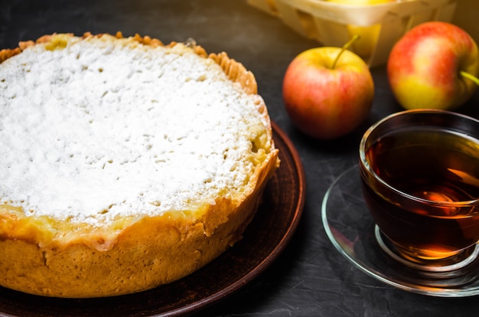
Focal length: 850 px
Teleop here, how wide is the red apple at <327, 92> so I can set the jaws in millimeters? 67
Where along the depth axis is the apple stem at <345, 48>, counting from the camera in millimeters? 626
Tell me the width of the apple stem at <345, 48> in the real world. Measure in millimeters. 3
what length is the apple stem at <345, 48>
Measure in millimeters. 32
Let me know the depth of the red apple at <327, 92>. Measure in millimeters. 607
